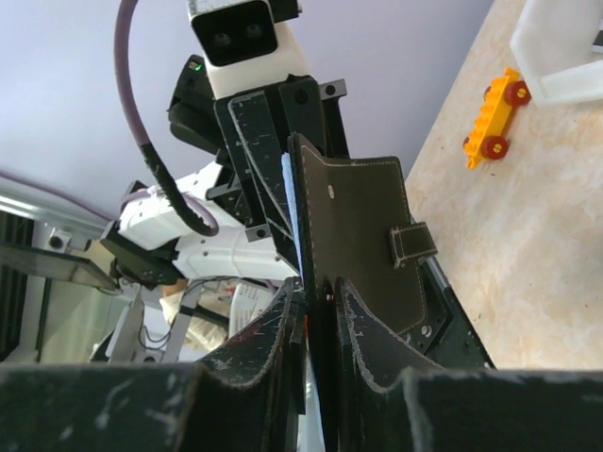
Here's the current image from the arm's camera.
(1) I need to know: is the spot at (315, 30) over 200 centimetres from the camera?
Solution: no
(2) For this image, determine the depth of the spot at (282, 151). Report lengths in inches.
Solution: About 9.1 inches.
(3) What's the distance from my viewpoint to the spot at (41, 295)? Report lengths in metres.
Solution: It's 4.093 metres away.
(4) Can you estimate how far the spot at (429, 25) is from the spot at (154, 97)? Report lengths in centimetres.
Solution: About 49.3 centimetres apart.
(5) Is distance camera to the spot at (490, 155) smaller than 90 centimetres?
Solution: yes
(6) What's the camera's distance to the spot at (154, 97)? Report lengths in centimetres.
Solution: 74.0 centimetres or so.
